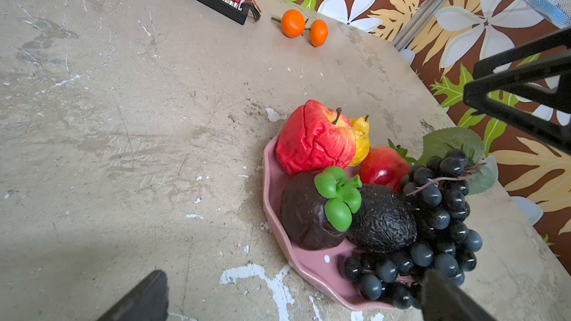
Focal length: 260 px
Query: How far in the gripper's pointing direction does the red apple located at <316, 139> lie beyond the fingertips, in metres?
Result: The forward distance from the fingertips along the tool axis to the red apple located at <316, 139> is 0.142m.
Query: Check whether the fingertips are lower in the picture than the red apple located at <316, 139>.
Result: Yes.
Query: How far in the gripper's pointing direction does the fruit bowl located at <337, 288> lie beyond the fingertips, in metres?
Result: The forward distance from the fingertips along the tool axis to the fruit bowl located at <337, 288> is 0.082m.
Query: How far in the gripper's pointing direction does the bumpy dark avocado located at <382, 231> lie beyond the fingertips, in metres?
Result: The forward distance from the fingertips along the tool axis to the bumpy dark avocado located at <382, 231> is 0.106m.
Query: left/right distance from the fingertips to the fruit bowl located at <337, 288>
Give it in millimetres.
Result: To line the gripper up with the fruit bowl located at <337, 288>, it needs to move 36mm right.
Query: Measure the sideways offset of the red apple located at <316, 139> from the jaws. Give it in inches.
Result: Lining my fingers up with the red apple located at <316, 139> takes a sideways move of 0.7in right.
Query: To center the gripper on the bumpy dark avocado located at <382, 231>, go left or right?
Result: The bumpy dark avocado located at <382, 231> is positioned to the gripper's right.
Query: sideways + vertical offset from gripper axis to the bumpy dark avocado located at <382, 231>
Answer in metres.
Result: To line the gripper up with the bumpy dark avocado located at <382, 231> in its own frame, it should move 0.074m right and 0.081m down.
